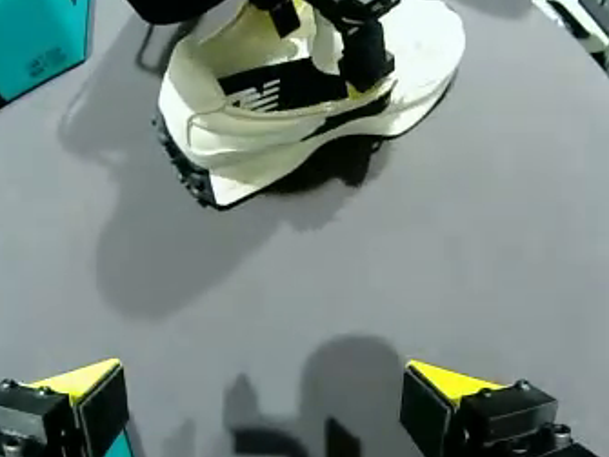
Prompt: Give me the range from the camera to the spot at pixel (319, 199).
Options: 16.4 centimetres | 9.2 centimetres | 29.3 centimetres
Response: 29.3 centimetres

Prompt: What's the distance to the spot at pixel (224, 22) from the camera position?
Options: 56.8 centimetres | 39.4 centimetres
Response: 39.4 centimetres

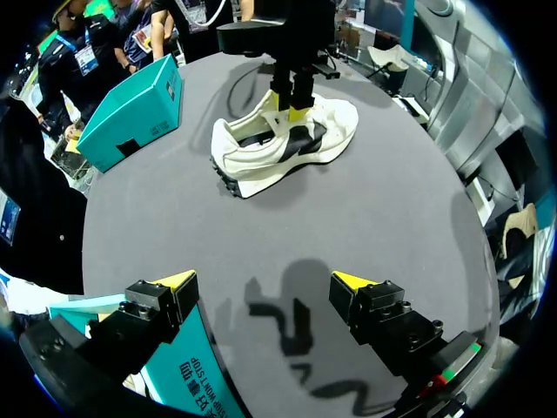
Prompt: Give me the range from the camera to the spot at pixel (218, 352).
Options: 19.7 centimetres | 4.9 centimetres | 9.9 centimetres
Response: 19.7 centimetres

Prompt: What's the distance to the spot at pixel (318, 277) from the camera position?
Options: 39.0 centimetres | 64.6 centimetres | 23.6 centimetres
Response: 23.6 centimetres

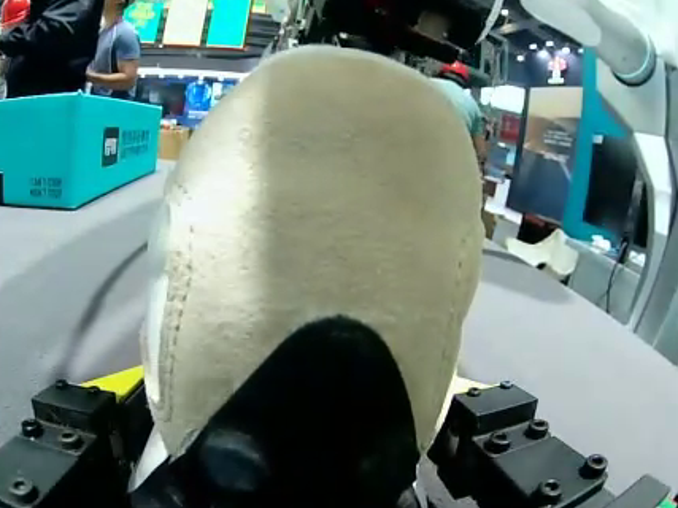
Prompt: Give me the range from the camera to the spot at pixel (367, 177).
Options: 3.4 centimetres | 5.5 centimetres
Response: 5.5 centimetres

Prompt: What's the distance to the spot at pixel (80, 335) from the camera position?
Options: 25.2 centimetres | 13.0 centimetres | 48.7 centimetres | 6.7 centimetres
Response: 13.0 centimetres

